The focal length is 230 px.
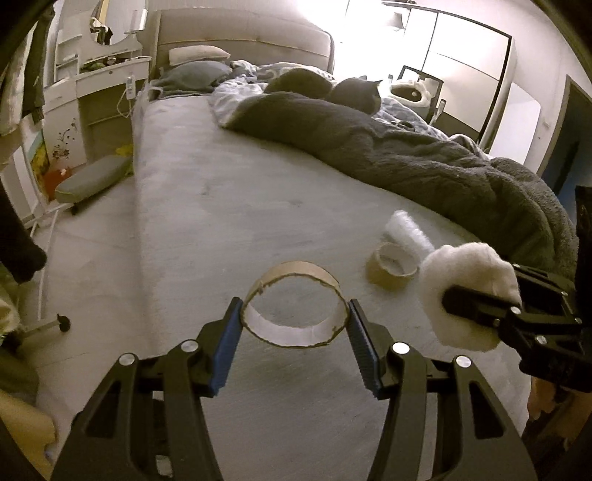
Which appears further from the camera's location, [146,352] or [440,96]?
[440,96]

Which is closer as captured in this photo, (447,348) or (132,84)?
(447,348)

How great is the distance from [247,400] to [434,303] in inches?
5.22

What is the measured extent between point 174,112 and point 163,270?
0.580m

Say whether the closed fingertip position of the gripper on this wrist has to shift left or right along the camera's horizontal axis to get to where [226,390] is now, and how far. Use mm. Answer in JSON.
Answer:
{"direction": "left", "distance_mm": 43}

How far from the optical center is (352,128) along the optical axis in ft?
1.077

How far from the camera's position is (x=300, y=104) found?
332 mm

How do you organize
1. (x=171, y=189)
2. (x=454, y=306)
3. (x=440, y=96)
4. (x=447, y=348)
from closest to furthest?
(x=454, y=306) → (x=447, y=348) → (x=171, y=189) → (x=440, y=96)

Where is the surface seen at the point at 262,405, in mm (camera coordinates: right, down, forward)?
(-19, 101, 115)

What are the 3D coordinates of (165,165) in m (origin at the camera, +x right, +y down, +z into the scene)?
(-0.206, -0.127, 0.307)

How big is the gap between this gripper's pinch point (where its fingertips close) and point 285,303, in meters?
0.040

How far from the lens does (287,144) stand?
1.300ft

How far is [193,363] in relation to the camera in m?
0.067

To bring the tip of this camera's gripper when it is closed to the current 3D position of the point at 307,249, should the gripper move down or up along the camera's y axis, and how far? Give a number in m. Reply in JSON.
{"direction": "up", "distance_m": 0.030}

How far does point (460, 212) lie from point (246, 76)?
1.151 meters

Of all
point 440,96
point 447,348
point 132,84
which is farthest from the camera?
point 440,96

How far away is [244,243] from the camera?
20.9cm

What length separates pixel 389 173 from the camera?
12.69 inches

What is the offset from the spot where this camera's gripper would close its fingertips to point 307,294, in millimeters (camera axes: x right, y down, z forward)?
(11, 5, 47)

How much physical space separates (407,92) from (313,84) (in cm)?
160.5

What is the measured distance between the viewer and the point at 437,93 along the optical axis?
4.554ft

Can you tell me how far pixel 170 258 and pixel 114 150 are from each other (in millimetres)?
1534

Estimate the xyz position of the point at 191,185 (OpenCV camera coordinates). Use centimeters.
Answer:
(-13.3, -7.7, 26.9)

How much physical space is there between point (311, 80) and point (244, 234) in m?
0.446

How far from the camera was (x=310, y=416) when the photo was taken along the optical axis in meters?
0.112

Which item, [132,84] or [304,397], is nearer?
[304,397]

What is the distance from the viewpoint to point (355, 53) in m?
1.641
